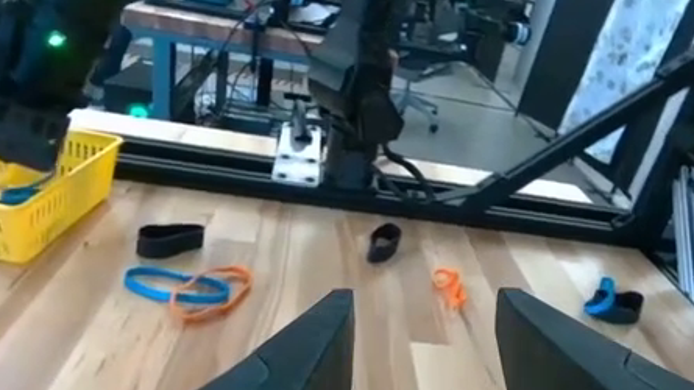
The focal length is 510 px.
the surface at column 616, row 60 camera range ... 314.3 centimeters.
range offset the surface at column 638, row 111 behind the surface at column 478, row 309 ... 9.0 centimeters.
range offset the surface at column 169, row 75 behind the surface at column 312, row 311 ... 144.1 centimeters.
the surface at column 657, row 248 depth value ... 56.9 centimeters.
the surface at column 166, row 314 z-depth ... 36.3 centimeters.
